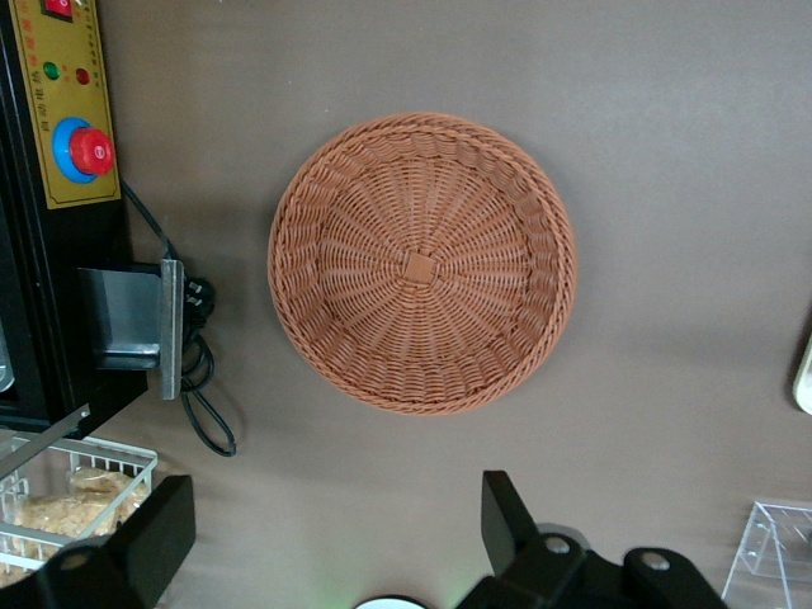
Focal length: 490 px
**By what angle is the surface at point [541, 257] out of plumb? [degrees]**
About 25 deg.

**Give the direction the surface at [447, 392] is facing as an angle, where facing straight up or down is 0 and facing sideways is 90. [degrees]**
About 57 deg.

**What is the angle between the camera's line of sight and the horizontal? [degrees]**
About 71 deg.

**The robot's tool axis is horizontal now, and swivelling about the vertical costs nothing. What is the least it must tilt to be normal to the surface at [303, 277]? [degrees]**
About 31 deg.

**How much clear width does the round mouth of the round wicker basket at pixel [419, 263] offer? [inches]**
About 10.7 in.

